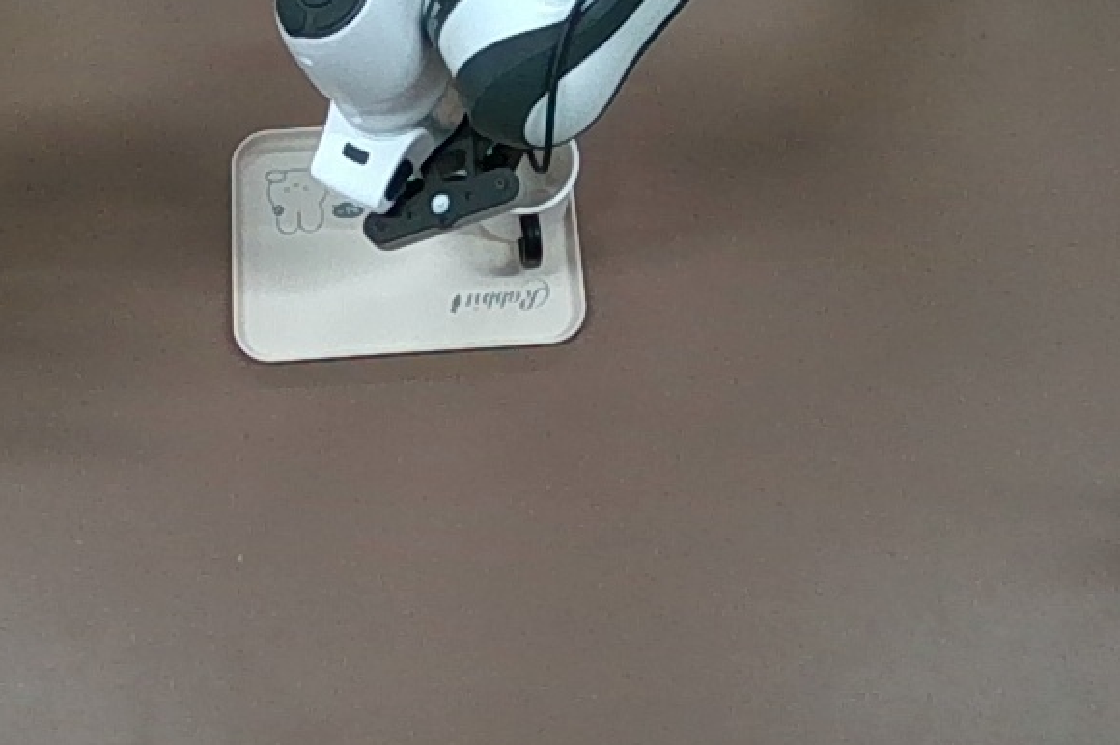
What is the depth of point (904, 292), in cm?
111.1
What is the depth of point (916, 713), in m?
0.988
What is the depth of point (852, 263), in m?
1.118
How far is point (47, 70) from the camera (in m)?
1.209
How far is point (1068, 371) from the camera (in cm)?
108.6
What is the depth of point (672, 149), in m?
1.163
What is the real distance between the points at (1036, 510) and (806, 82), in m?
0.424
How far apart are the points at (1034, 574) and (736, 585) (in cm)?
24.0
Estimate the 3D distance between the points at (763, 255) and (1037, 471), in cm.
28.3
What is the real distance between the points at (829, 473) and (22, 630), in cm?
67.3
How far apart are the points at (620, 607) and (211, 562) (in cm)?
33.5
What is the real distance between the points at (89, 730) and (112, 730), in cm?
1.9
